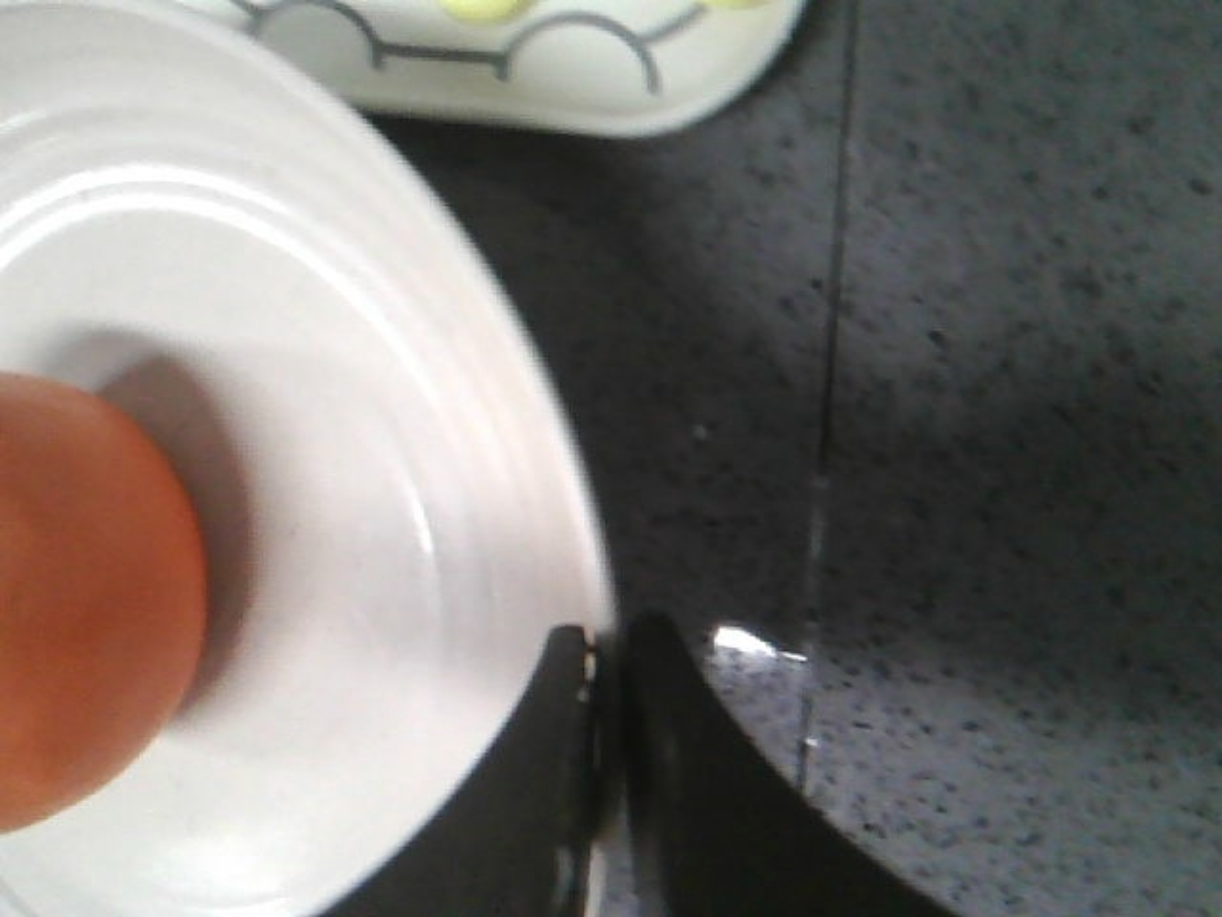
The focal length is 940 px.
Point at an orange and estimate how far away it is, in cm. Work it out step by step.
Location: (100, 533)
Edge pixels: (103, 402), (103, 784)
Size in the image = 784 - 402 = 382 px
Actual size ~ 6.4 cm
Distance = focal length * actual size / size in the image = 940 * 6.4 / 382 = 15.7 cm
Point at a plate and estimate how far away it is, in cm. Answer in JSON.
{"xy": [226, 262], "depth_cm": 16.3}
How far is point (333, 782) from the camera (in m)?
0.172
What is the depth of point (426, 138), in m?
0.192
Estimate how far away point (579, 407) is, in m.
0.190
